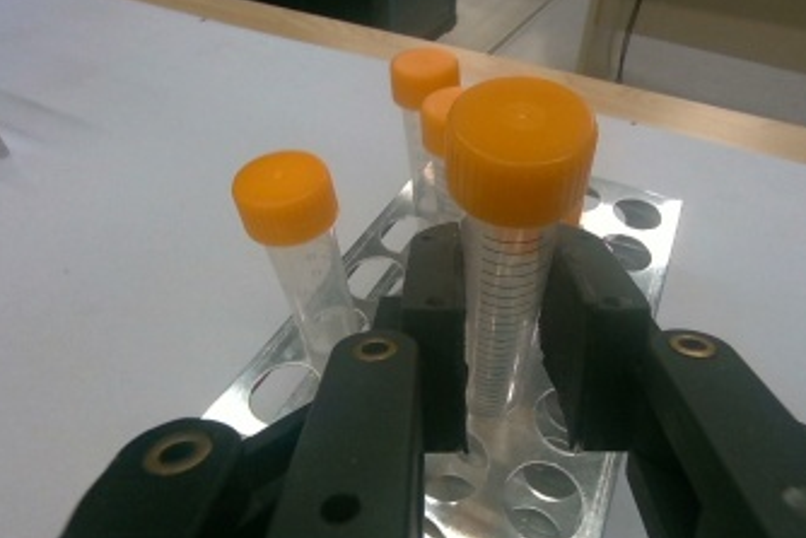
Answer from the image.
Comparing how far the orange-capped tube near (520, 136) and the orange cap near (283, 189) are from the camera, the nearer is the orange-capped tube.
